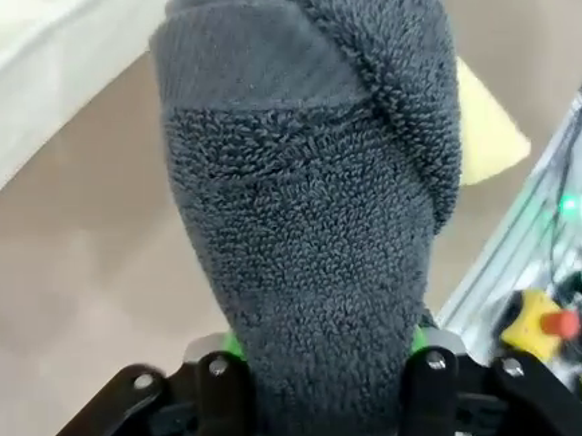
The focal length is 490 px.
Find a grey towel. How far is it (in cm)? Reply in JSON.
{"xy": [303, 48], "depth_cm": 8.0}
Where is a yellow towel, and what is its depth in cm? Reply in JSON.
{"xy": [496, 146], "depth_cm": 37.1}
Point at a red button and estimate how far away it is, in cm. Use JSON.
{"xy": [562, 323], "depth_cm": 54.4}
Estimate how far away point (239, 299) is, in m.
0.094
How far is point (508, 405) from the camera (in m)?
0.093
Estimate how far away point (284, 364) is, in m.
0.095
